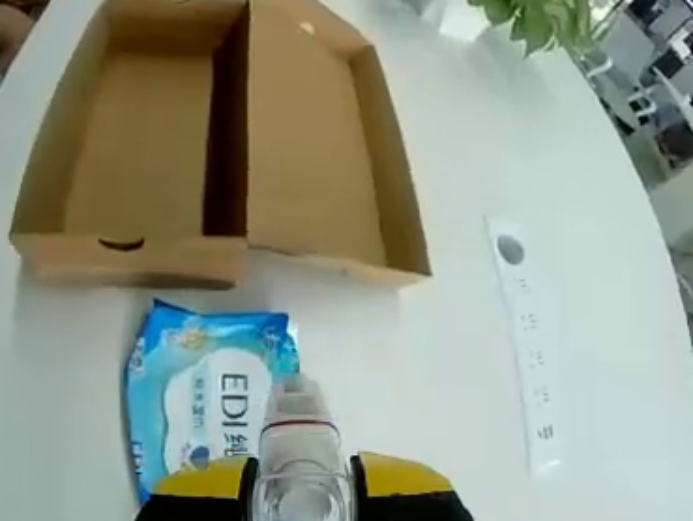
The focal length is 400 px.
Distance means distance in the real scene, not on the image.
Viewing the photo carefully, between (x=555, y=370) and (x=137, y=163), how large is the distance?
48.9cm

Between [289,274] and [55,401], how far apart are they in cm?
21.7

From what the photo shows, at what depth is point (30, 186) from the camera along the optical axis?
0.643 ft

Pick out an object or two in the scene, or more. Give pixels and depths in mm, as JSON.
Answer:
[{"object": "counter", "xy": [544, 216], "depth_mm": 499}, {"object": "shoe box", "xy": [216, 141], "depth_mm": 348}, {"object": "wipes pack", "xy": [206, 403], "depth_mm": 233}]

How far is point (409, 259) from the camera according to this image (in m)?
0.335

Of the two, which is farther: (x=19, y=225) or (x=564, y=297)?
(x=564, y=297)

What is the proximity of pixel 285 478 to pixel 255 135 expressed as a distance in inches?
9.13

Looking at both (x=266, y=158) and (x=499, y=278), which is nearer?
(x=266, y=158)

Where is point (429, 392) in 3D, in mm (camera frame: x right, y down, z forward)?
(76, 116, 333)

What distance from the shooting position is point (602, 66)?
191.2 centimetres

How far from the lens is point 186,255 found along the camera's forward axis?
22.9 centimetres

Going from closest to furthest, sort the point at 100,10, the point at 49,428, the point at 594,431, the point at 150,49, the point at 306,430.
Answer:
the point at 306,430, the point at 49,428, the point at 100,10, the point at 150,49, the point at 594,431

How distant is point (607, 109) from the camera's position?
214.1cm

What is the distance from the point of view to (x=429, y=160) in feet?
1.477

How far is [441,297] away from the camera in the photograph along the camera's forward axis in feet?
1.237

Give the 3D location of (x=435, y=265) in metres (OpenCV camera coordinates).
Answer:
(0.089, 0.004, 0.389)

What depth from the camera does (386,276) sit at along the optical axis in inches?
12.21

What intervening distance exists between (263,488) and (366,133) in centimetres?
36.6
